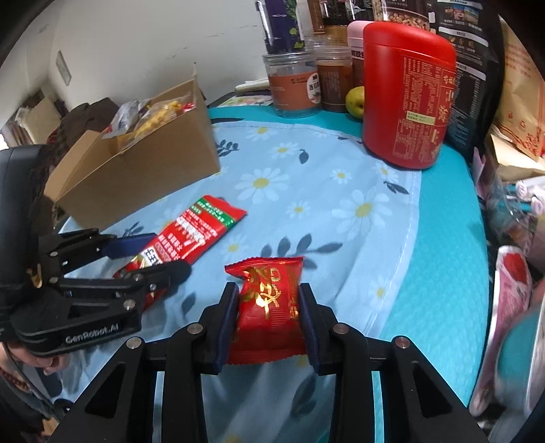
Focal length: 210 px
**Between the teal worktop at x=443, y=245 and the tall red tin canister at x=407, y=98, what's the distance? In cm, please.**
12.7 centimetres

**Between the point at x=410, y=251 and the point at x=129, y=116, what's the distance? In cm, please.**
42.2 centimetres

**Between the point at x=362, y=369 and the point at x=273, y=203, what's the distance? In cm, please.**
15.5 centimetres

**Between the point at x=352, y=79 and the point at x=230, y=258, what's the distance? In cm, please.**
31.7 centimetres

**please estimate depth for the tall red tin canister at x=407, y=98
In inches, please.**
4.9 inches

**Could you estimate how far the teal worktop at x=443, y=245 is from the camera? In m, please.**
0.123 metres

